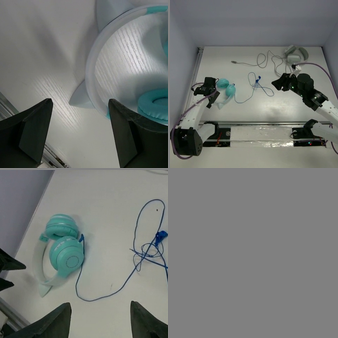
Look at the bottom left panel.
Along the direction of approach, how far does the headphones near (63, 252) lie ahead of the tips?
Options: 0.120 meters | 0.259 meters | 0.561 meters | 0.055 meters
0.259 meters
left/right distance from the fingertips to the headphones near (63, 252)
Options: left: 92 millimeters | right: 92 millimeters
left: 92 millimeters
